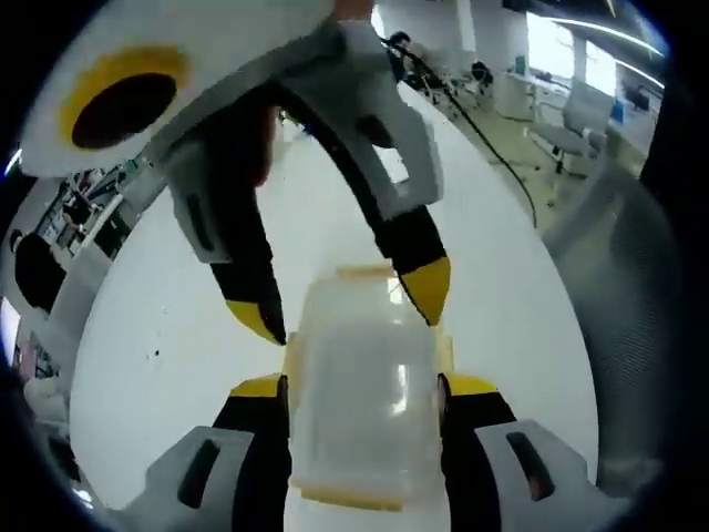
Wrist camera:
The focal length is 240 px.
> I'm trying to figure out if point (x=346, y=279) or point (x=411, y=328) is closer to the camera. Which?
point (x=411, y=328)
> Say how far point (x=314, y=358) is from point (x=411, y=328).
10.5 cm
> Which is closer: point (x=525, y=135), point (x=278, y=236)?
point (x=278, y=236)
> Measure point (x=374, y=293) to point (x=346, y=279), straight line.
4.0 cm
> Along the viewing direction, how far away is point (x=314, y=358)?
22.5 cm
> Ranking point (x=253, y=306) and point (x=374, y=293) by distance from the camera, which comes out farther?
point (x=374, y=293)
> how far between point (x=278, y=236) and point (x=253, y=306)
25.9 cm
